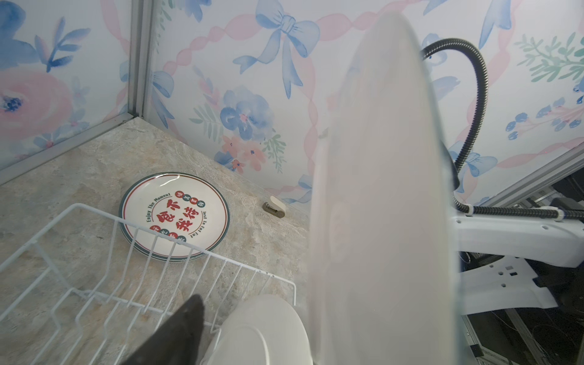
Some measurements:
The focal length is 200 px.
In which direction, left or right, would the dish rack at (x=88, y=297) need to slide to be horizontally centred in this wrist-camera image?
right
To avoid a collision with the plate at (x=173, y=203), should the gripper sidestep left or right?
right
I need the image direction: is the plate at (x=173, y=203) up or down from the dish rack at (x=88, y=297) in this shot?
up
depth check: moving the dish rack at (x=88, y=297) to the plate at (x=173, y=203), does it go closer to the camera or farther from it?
farther
